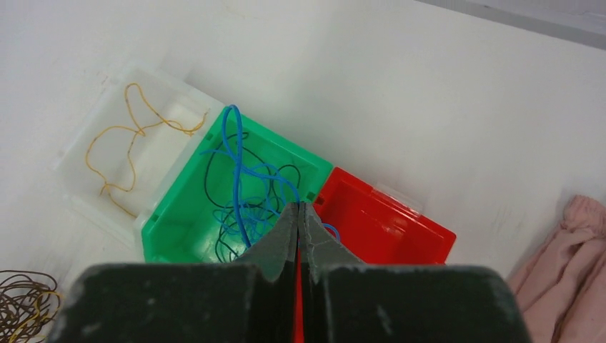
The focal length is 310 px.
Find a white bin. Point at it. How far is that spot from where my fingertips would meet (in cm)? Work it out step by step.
Where the fingertips would meet: at (298, 207), depth ≈ 15.0 cm
White bin: at (161, 153), depth ≈ 37.4 cm
Ahead = object depth - fingertip depth = 37.4 - 15.0 = 22.4 cm
Right of the fingertips ≈ -16.9 cm
Down from the fingertips ≈ -4.0 cm
Total distance = √(ahead² + right² + down²) = √(22.4² + (-16.9)² + (-4.0)²) = 28.3 cm
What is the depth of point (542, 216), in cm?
32.8
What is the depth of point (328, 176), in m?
0.277
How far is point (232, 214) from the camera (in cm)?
34.7
